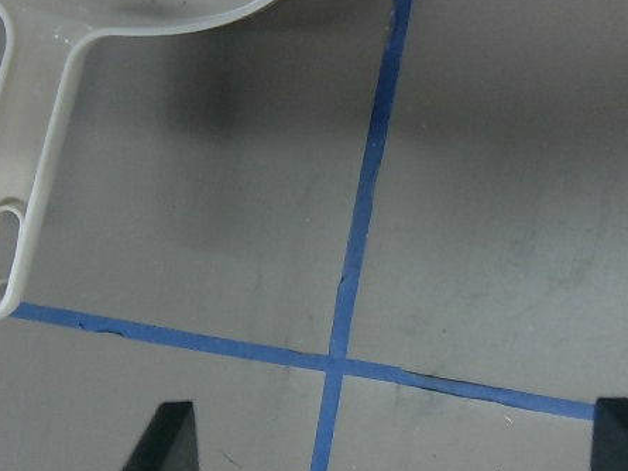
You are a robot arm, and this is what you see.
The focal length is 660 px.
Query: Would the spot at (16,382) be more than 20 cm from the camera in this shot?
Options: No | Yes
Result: Yes
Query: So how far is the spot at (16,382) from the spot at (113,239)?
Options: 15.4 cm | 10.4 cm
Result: 10.4 cm
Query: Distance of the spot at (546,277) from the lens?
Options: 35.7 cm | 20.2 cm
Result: 35.7 cm
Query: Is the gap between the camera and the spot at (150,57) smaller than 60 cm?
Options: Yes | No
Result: Yes
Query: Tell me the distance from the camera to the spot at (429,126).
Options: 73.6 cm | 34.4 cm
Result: 34.4 cm
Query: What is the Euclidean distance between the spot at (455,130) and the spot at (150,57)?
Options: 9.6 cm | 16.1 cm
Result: 16.1 cm
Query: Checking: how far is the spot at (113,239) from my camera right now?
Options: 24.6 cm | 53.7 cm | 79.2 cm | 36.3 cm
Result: 36.3 cm
